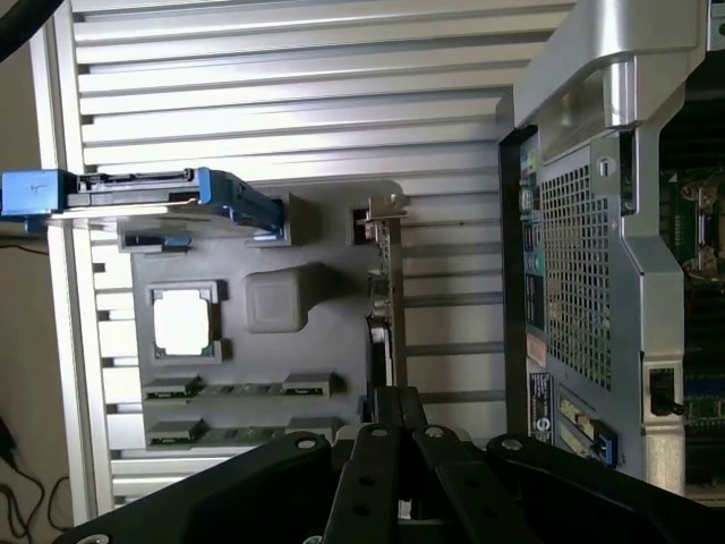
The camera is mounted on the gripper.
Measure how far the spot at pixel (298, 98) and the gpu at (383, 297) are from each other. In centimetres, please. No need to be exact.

Just about 18 cm.

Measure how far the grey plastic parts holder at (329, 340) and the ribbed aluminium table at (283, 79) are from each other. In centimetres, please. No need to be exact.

Just about 21 cm.

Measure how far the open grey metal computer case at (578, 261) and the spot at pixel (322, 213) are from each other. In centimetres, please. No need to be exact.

Just about 19 cm.

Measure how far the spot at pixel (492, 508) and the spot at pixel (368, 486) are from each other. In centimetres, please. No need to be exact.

Just about 2 cm.

